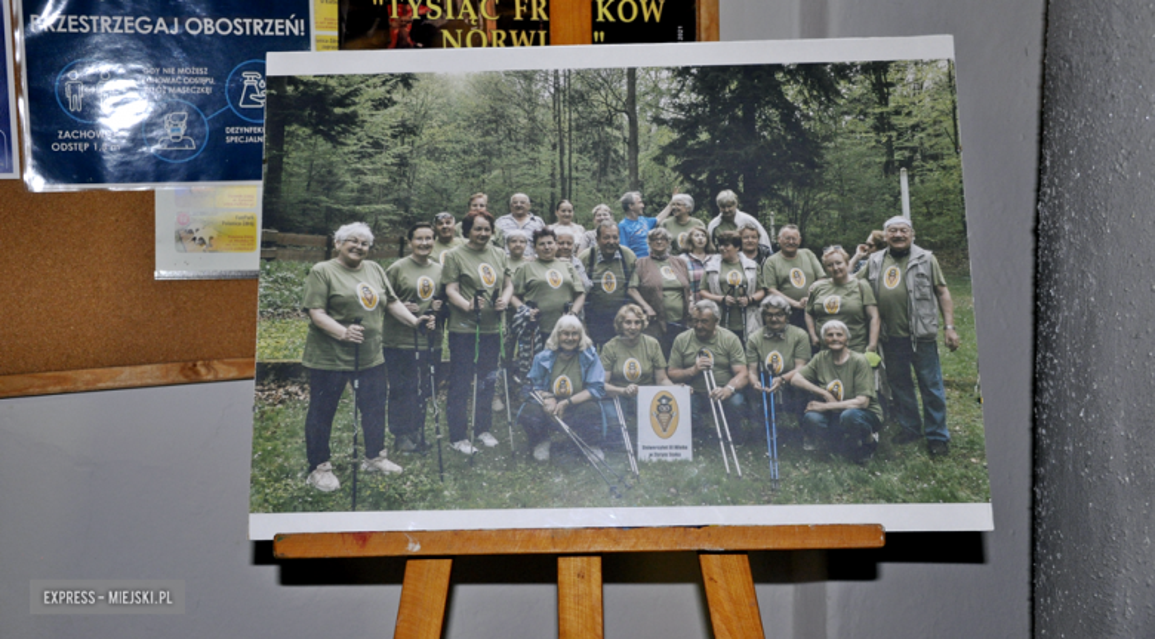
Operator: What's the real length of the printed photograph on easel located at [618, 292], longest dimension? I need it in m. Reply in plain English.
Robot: It's 0.580 metres long.
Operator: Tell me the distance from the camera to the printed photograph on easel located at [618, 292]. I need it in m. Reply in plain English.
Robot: Somewhere near 0.703 metres.
